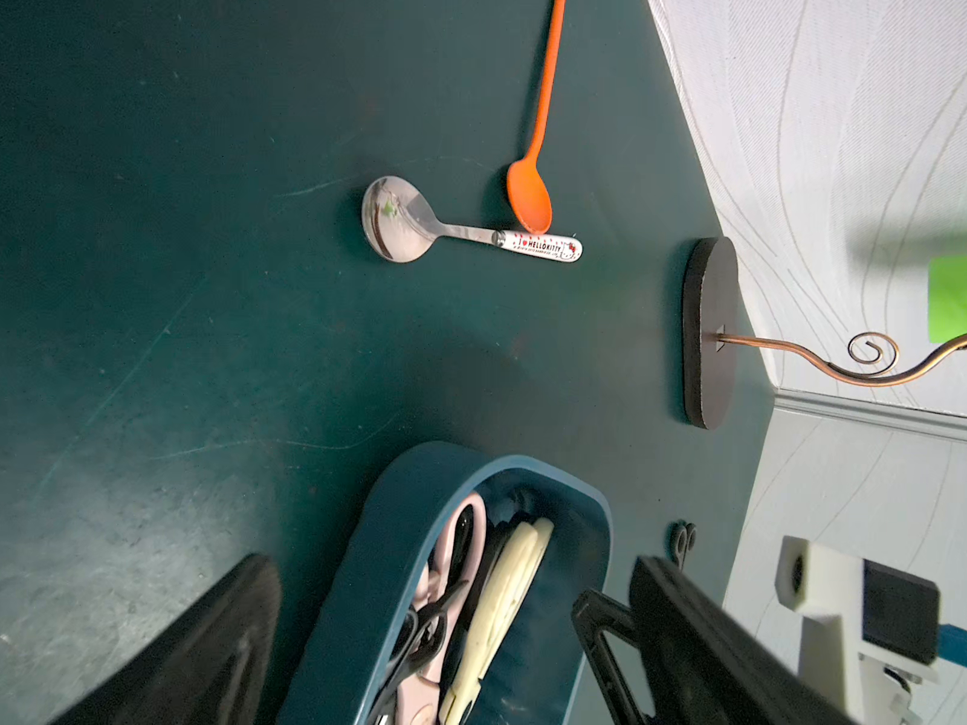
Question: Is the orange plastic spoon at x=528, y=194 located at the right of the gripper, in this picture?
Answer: yep

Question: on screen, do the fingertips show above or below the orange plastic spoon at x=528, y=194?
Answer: below

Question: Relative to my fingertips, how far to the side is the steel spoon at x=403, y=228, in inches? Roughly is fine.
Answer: 1 inch to the left

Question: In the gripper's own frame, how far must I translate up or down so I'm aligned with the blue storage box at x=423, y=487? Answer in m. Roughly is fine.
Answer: down: 0.04 meters

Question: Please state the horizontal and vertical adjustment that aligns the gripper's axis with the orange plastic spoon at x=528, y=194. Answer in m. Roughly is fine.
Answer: right: 0.04 meters / up: 0.06 meters

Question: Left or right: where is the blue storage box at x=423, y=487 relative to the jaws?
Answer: left

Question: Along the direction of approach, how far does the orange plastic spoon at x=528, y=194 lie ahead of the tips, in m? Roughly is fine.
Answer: 0.20 meters

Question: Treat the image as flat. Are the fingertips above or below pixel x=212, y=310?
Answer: below

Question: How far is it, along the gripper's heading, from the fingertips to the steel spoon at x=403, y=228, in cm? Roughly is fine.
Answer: 13 centimeters

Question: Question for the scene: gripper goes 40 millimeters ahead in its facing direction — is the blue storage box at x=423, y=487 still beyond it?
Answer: yep

